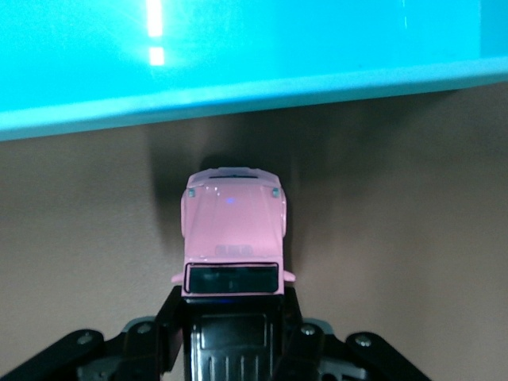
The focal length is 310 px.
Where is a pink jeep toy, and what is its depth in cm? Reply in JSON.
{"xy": [233, 206], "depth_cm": 15.2}
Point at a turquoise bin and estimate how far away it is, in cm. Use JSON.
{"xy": [90, 63], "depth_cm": 17.3}
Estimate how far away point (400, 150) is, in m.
0.184
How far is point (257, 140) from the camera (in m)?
0.183
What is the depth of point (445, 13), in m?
0.174
